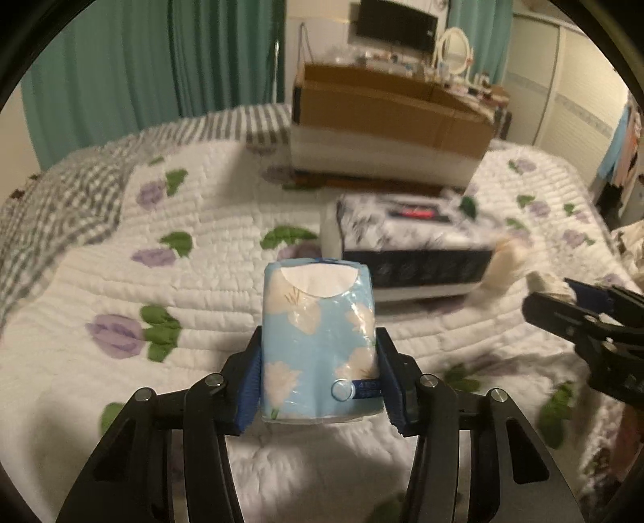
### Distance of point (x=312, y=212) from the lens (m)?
0.229m or so.

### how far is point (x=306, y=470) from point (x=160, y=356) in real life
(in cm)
approx 10.7cm

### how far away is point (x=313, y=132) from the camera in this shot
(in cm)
It's about 19.3cm away.

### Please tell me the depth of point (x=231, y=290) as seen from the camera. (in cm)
Depth: 16.2cm.

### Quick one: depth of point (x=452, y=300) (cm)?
It's about 17.4cm away.

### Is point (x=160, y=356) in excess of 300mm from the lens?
nope

